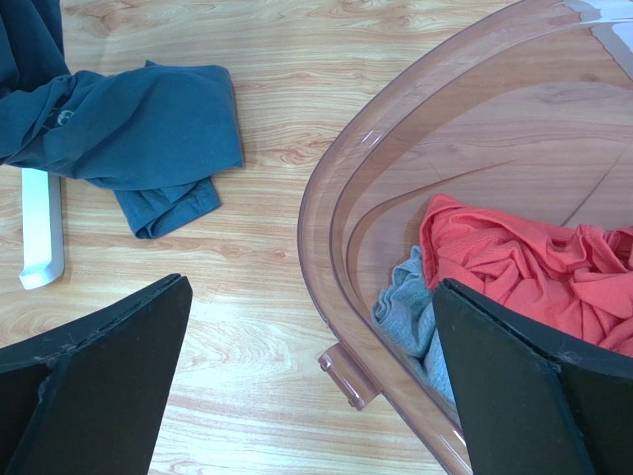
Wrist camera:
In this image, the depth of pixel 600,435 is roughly 6.3 cm.
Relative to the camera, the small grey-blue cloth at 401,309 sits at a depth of 29.6 cm.
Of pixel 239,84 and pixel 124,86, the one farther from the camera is pixel 239,84.
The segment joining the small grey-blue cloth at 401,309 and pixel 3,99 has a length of 35.7 cm.
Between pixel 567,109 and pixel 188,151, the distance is 34.4 cm.
